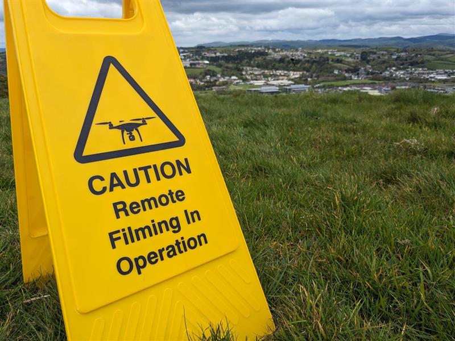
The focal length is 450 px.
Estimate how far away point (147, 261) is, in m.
0.716
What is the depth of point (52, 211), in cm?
68.7
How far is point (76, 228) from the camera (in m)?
0.693
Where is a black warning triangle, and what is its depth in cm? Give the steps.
Pixel: (93, 111)
Edge pixels: (96, 79), (143, 152)
Size in the image = sqrt((143 - 96)^2 + (152 - 79)^2) = 87 px
Physical size: about 14.0 cm
Distance = focal length * physical size / size in the image = 450 * 14.0 / 87 = 72.4 cm
